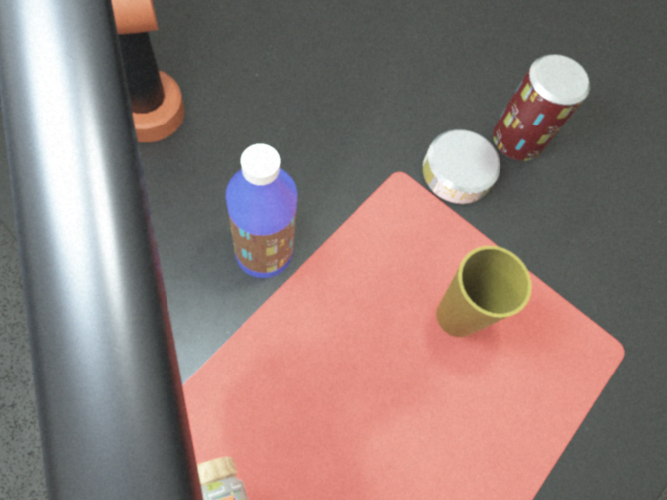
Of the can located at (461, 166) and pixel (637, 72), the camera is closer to the can located at (461, 166).
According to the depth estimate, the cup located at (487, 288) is 57.9 centimetres from the camera.
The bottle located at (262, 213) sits 48.0 centimetres from the camera.
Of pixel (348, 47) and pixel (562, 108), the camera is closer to pixel (562, 108).
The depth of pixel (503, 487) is 55.1 centimetres.
